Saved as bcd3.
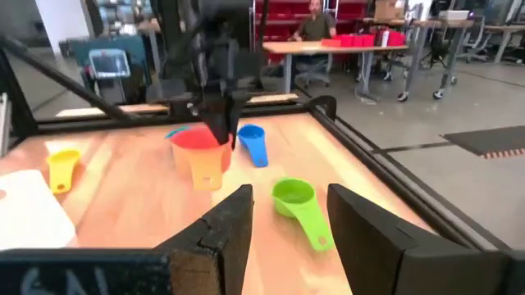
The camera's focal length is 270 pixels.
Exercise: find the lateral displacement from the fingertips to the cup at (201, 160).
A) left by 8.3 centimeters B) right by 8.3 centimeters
A
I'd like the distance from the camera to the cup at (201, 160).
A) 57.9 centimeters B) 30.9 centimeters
B
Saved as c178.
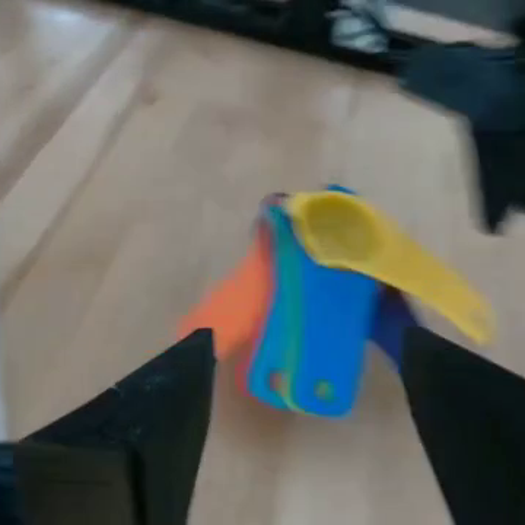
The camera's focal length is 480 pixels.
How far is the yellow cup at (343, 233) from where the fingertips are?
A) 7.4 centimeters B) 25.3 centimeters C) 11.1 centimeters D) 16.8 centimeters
D
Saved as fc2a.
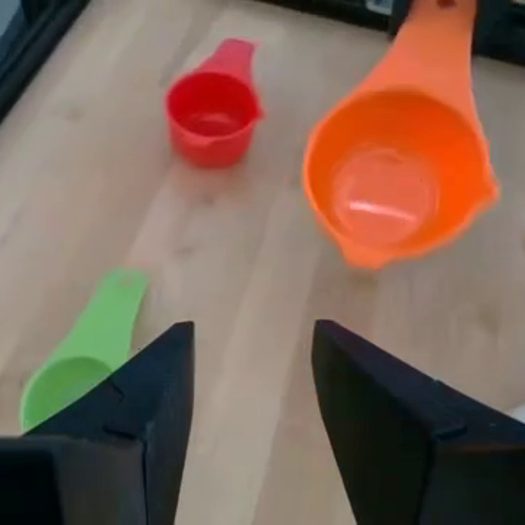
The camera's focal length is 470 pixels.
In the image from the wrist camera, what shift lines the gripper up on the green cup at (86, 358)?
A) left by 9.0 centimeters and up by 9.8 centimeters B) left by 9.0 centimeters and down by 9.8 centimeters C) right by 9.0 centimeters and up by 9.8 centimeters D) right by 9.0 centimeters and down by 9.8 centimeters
B
